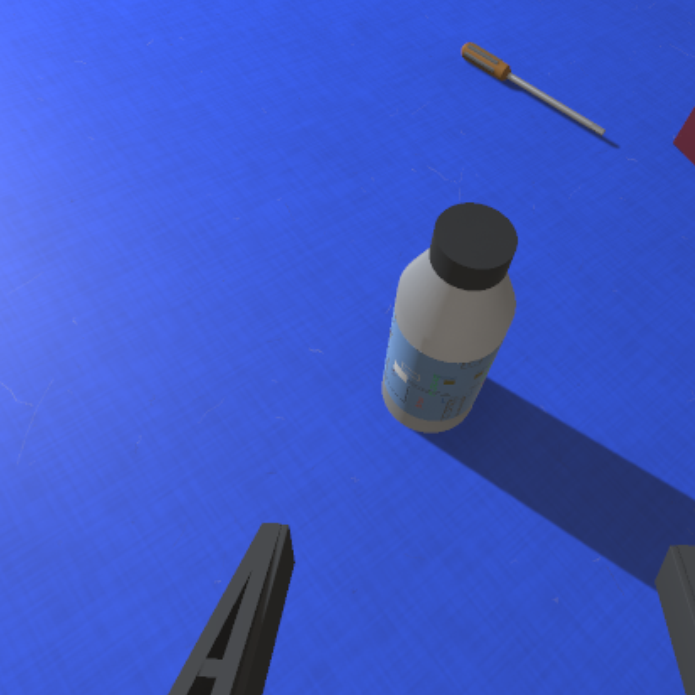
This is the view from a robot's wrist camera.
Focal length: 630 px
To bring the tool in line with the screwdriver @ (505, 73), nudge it right.
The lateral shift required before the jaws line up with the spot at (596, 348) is 7.5 centimeters to the right.
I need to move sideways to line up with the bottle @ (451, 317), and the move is 0.6 centimeters to the left.
